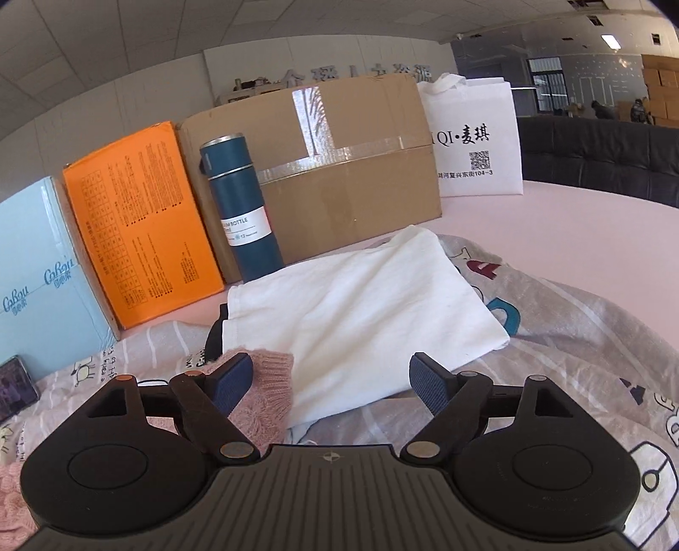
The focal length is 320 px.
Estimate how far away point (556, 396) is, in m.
0.068
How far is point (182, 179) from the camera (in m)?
0.408
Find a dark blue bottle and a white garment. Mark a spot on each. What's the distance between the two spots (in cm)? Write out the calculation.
Dark blue bottle: at (227, 163), depth: about 35.8 cm
White garment: at (352, 316), depth: about 23.2 cm
Difference across the image: about 22.3 cm
Depth difference = 35.8 - 23.2 = 12.6 cm
Total distance = sqrt(difference across the image^2 + depth difference^2) = sqrt(22.3^2 + 12.6^2) = 25.6 cm
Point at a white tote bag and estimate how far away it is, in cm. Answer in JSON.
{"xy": [470, 115], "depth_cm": 52.1}
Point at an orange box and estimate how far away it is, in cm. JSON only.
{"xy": [135, 211], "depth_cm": 39.7}
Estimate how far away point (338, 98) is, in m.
0.441
